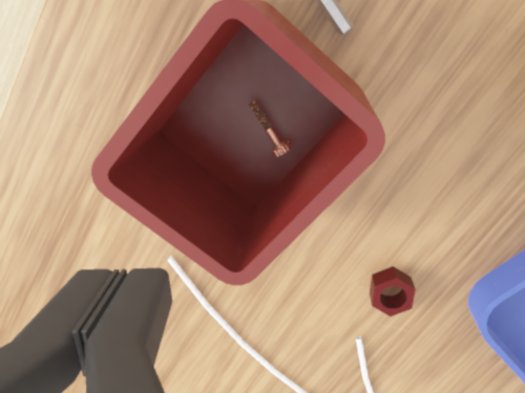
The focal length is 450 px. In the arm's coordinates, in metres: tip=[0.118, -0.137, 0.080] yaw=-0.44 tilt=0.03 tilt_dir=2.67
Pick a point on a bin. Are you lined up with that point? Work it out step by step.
Bin: at (226, 149)
Where the gripper would land: (233, 123)
Gap right in the image ≈ -0.005 m
Gap up in the image ≈ -0.016 m
Image right, in the arm's axes = (cos(yaw), sin(yaw)) = (cos(-0.44), sin(-0.44)) = (0.905, -0.426)
Image up, in the arm's axes = (-sin(yaw), cos(yaw)) = (0.426, 0.905)
Move = gap right × image right + gap up × image up = -0.005 × (0.905, -0.426) + (-0.016) × (0.426, 0.905) = (-0.011, -0.012) m
Target = tip + move = (0.118, -0.137) + (-0.011, -0.012) = (0.107, -0.149) m
Distance to move = √((-0.011)² + (-0.012)²) = 0.016 m
Lined up (within 0.02 m)? 0.016 < 0.02, so yes
